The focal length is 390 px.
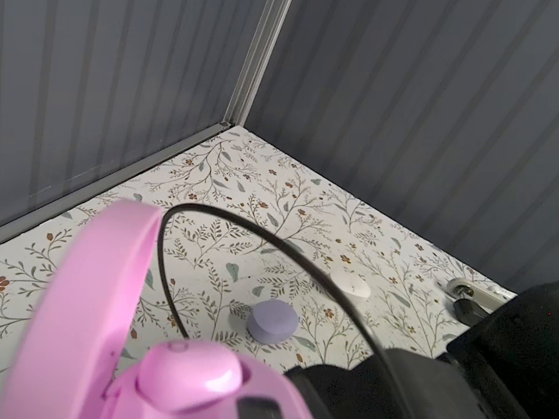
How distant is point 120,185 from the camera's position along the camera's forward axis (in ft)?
1.776

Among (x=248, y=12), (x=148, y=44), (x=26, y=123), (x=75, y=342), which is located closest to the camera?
(x=75, y=342)

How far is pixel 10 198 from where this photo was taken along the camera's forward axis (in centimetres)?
41.1

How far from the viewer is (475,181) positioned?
80.8 cm

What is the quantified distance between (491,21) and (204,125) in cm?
52.8

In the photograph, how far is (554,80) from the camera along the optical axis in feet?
2.330

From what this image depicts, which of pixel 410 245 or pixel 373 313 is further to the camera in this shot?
pixel 410 245

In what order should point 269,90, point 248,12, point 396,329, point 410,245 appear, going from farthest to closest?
point 269,90
point 410,245
point 248,12
point 396,329

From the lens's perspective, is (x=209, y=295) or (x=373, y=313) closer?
(x=209, y=295)

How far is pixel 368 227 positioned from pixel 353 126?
0.206 m

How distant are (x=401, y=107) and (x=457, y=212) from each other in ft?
0.713

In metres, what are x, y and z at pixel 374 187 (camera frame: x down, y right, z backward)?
(-0.047, 0.186, -0.878)

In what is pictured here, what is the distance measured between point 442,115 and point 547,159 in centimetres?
17.2

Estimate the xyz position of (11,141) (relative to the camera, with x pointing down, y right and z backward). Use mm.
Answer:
(-68, -291, -370)

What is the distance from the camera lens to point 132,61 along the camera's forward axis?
487 millimetres

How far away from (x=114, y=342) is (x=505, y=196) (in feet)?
2.765

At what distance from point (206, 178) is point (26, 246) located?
1.034 ft

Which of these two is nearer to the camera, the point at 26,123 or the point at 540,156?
the point at 26,123

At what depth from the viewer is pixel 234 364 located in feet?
0.268

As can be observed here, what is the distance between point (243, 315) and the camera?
477 mm

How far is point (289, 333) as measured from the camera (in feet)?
1.509

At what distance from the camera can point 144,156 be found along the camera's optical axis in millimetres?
653

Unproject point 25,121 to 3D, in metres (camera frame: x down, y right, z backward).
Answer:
(-0.089, -0.277, -0.373)
